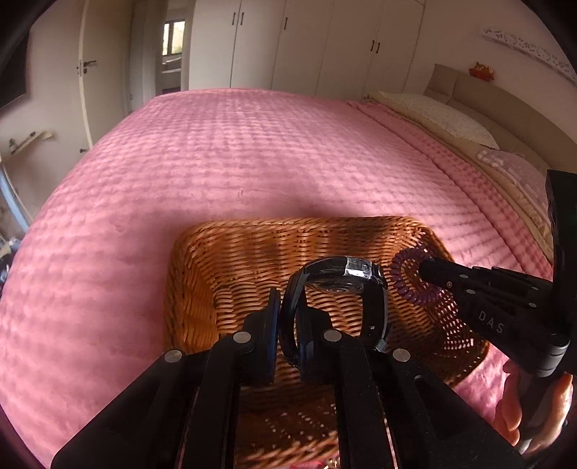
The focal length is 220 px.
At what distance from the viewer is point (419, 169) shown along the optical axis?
564mm

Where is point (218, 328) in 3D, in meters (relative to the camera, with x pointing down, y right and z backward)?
(0.079, -0.061, -0.176)

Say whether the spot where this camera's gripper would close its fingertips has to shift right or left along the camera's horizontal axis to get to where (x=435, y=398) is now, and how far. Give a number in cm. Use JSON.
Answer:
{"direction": "right", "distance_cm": 4.6}

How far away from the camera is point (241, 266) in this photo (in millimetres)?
216

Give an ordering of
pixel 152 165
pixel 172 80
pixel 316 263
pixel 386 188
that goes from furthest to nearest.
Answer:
pixel 172 80 > pixel 386 188 > pixel 152 165 > pixel 316 263

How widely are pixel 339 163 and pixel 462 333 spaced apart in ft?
1.303

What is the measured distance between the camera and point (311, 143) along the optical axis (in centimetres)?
51.0

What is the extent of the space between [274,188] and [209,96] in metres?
0.795

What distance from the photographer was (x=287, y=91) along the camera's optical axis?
1662mm

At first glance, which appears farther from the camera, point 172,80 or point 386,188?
point 172,80

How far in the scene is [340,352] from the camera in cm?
7.0

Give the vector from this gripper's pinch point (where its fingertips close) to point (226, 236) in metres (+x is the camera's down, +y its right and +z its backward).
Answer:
(-0.037, -0.056, -0.065)

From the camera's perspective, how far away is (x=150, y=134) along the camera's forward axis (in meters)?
0.457

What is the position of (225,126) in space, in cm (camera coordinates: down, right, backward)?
(-29.8, -16.9, -52.2)

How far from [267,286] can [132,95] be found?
12.858 ft

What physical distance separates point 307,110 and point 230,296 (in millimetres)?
821

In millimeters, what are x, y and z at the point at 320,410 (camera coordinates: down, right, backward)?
(127, 23, -127)

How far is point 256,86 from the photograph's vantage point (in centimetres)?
156.6

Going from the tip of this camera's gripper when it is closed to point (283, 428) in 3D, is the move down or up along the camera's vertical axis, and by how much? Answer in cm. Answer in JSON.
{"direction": "down", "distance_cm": 9.3}

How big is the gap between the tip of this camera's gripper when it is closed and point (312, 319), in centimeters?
3.6

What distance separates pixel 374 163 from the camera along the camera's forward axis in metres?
0.506

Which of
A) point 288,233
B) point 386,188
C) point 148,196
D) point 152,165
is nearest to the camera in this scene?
point 288,233

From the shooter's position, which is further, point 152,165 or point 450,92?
point 450,92

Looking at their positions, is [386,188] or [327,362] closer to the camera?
[327,362]

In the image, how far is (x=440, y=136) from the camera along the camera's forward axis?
795mm

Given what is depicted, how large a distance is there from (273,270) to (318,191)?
0.621 ft

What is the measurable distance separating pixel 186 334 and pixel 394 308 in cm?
20.9
